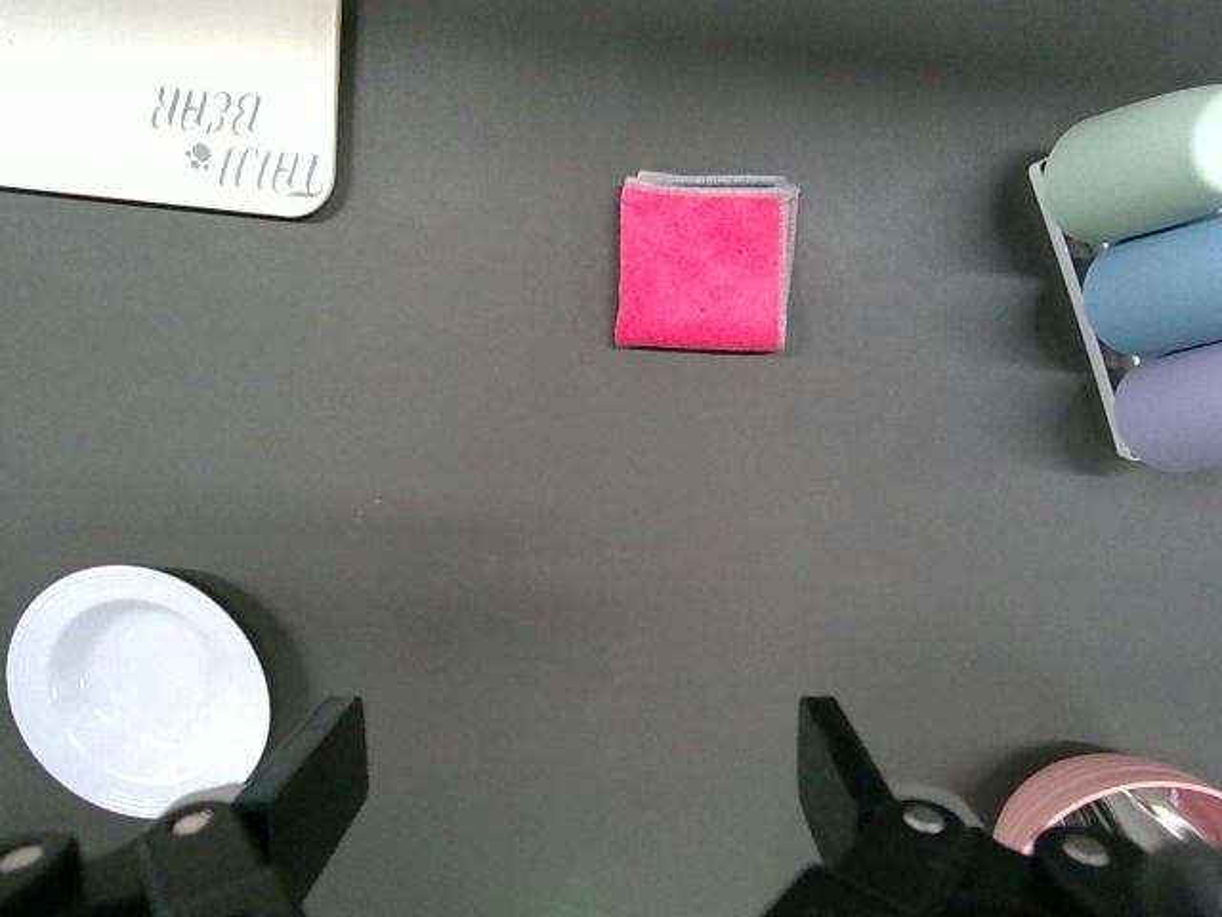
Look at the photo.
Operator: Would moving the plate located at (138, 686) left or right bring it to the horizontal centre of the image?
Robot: Right.
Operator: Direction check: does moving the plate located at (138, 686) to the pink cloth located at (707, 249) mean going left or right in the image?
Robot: Right.
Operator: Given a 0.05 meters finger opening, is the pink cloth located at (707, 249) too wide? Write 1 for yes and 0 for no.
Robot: 1
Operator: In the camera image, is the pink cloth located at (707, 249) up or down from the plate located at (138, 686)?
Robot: Up.
